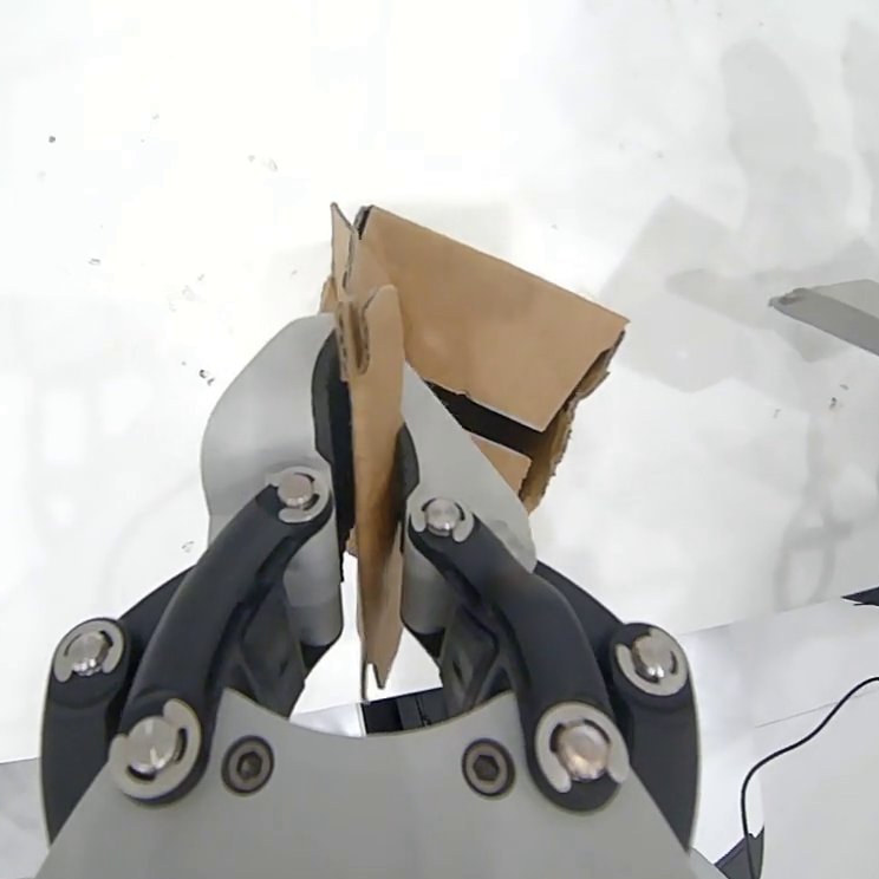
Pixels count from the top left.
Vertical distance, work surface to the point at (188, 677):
18 centimetres
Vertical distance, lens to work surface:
24 centimetres
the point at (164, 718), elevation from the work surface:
18 centimetres
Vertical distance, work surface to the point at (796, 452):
0 centimetres
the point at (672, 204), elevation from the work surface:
0 centimetres
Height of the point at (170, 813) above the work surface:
19 centimetres
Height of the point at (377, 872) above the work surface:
20 centimetres
